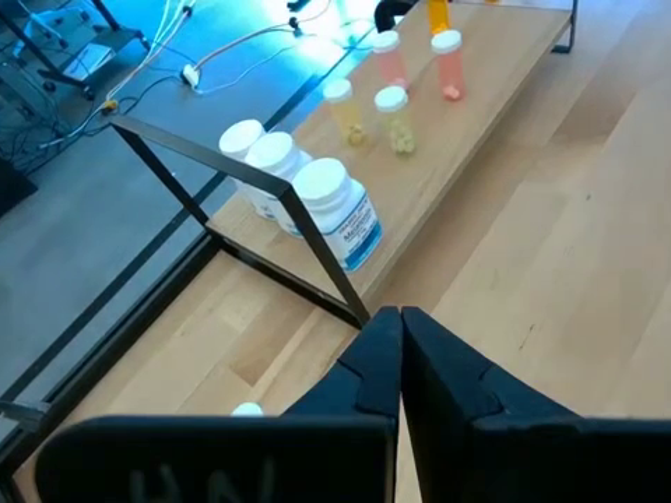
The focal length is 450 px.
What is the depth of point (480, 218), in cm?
41.2
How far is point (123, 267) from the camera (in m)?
1.62
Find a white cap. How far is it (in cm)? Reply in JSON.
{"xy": [389, 99], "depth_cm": 38.7}
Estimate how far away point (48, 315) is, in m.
1.58
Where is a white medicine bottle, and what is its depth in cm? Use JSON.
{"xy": [333, 196], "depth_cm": 28.9}
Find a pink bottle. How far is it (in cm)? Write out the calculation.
Pixel: (449, 39)
Edge pixels: (445, 31), (451, 99)
Size in the image = sqrt((451 - 445)**2 + (99 - 31)**2) = 68 px
True size ~ 6.1 cm
Depth = focal length * true size / size in the image = 450 * 6.1 / 68 = 40.4 cm
